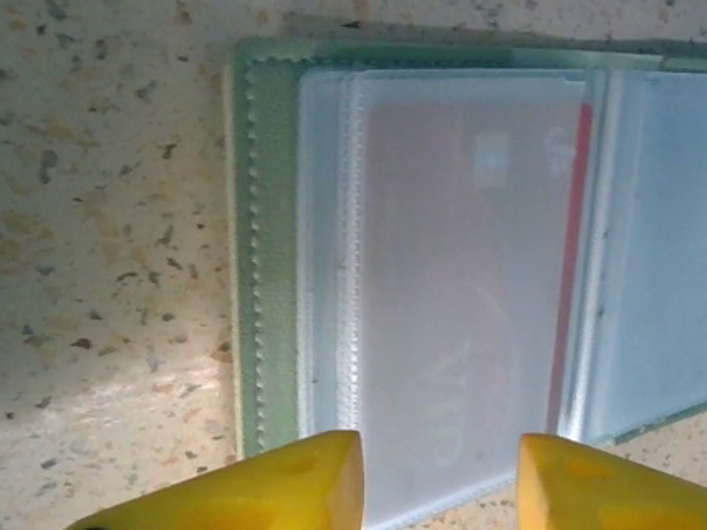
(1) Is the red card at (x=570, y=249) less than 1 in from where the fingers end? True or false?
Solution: False.
